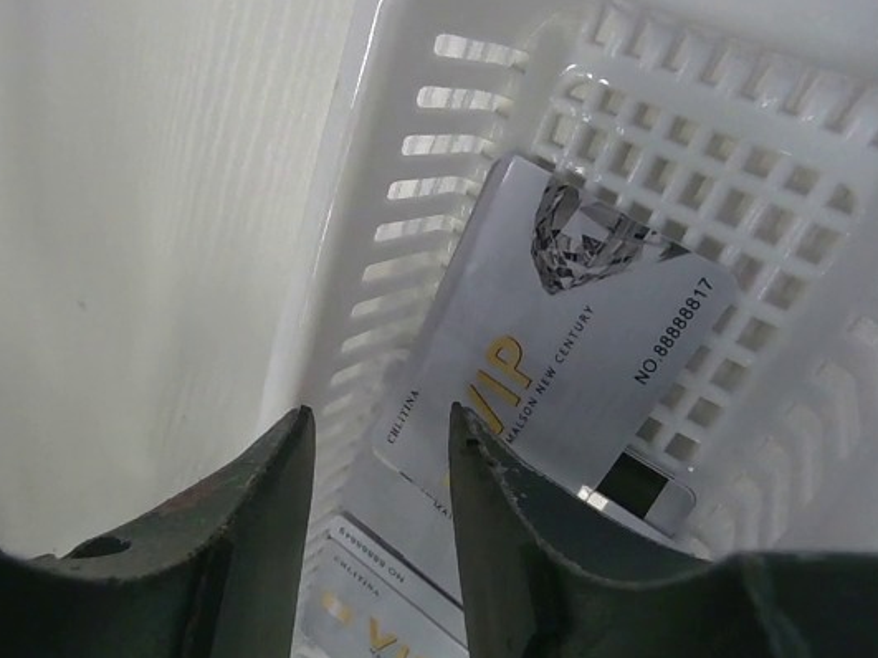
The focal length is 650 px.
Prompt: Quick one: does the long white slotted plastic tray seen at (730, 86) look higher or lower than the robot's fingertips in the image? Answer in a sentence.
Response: The long white slotted plastic tray seen at (730, 86) is higher in the image.

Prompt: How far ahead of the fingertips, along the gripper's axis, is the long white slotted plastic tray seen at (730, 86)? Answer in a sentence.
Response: Only counting the approach direction, the long white slotted plastic tray seen at (730, 86) is forward of the fingertip plane by 23 mm.

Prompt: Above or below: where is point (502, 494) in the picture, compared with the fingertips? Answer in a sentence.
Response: Point (502, 494) appears below the fingertips in the picture.

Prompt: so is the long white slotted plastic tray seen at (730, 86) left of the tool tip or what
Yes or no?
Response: No

